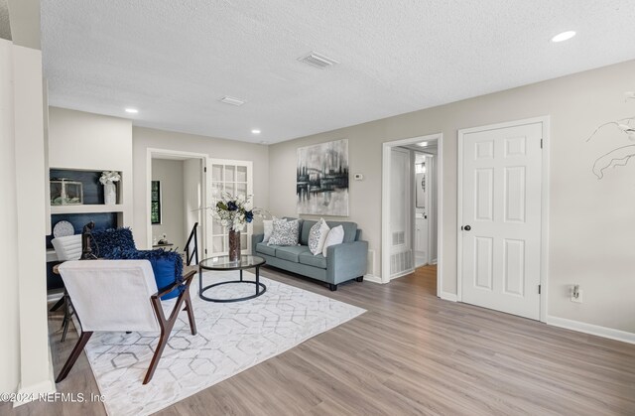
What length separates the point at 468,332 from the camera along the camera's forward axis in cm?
281

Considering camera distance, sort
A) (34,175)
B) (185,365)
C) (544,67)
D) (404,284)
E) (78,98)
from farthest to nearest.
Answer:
(404,284)
(78,98)
(544,67)
(185,365)
(34,175)

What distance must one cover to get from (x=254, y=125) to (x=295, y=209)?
1.84 m

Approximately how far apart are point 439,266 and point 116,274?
3.43 metres

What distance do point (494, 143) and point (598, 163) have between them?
903 millimetres

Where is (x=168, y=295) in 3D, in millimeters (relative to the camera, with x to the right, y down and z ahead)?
(-1298, 759, 2559)

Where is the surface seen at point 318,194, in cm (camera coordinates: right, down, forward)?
(3, -25, 536)

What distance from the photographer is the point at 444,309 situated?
3.40m

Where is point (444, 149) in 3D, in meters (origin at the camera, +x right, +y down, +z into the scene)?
(1.61, -0.74, 3.71)

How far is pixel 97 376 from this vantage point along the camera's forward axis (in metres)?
2.09

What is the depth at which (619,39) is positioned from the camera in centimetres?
219

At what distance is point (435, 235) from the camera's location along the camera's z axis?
6031 millimetres

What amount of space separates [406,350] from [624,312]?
1.98 meters

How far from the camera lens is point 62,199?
3967 mm

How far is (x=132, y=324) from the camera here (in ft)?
6.98

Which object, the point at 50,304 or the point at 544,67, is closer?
the point at 544,67

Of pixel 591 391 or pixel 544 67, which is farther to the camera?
pixel 544 67

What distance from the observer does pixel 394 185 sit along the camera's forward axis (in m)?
4.63

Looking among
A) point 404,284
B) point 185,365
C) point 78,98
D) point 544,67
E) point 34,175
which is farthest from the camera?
point 404,284

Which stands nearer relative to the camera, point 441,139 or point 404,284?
point 441,139

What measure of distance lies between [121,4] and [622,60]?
3.89 m

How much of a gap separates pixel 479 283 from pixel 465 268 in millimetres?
216

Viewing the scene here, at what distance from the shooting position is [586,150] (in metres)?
2.74
